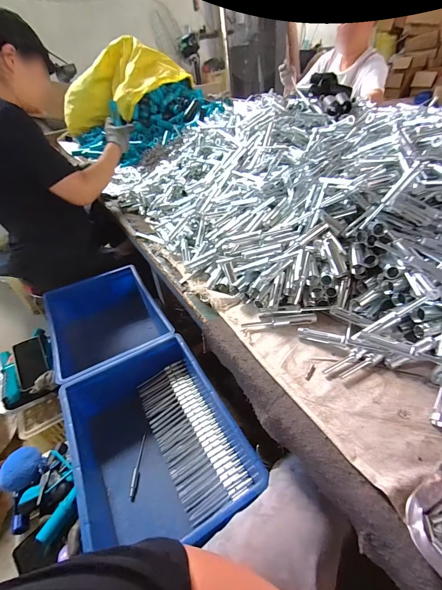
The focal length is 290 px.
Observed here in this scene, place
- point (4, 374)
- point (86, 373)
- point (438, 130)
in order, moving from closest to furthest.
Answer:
1. point (438, 130)
2. point (86, 373)
3. point (4, 374)

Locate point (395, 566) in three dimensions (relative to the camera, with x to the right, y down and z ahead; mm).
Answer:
(166, 259, 272)

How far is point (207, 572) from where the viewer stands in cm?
30.4

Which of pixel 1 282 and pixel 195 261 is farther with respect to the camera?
pixel 1 282

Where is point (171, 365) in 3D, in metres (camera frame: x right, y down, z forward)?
(-0.131, 0.185, 0.754)

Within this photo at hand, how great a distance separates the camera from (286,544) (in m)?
0.376

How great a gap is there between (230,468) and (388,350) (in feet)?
1.224

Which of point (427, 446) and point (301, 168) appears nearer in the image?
point (427, 446)

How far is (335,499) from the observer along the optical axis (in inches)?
12.78

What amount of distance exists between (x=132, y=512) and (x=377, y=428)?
1.642 ft

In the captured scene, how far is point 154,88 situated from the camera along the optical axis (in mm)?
1429

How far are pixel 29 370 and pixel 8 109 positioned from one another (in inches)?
29.56

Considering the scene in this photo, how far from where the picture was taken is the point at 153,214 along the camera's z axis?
2.911 feet

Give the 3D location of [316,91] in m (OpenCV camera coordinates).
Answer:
(0.264, -0.565, 0.792)

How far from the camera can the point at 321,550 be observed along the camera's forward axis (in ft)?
1.217

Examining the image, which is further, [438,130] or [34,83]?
[34,83]

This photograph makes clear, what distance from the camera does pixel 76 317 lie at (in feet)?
3.020

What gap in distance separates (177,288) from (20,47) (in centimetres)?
93.4

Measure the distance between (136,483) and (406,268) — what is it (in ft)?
2.207

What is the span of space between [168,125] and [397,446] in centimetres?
155.1

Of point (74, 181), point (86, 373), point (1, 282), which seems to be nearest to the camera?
point (86, 373)

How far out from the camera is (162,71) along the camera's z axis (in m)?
1.461

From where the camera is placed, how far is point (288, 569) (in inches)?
14.27
